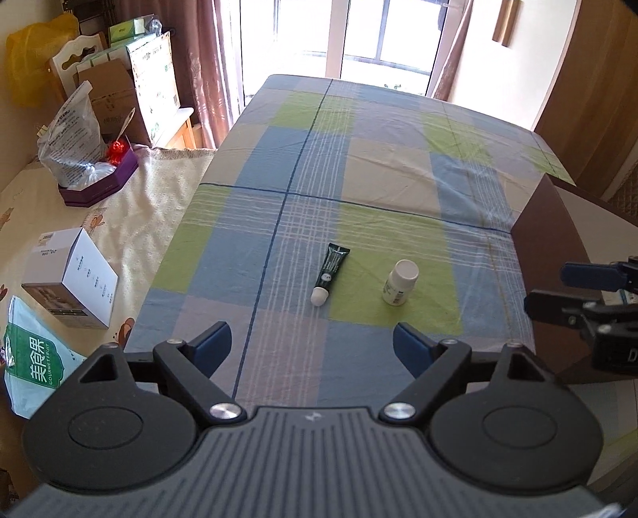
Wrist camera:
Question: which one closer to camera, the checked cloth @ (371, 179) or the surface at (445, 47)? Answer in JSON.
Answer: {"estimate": "checked cloth @ (371, 179)"}

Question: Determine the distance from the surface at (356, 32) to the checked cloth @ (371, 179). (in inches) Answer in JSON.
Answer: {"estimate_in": 59.5}

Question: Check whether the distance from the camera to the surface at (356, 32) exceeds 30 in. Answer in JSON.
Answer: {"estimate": true}

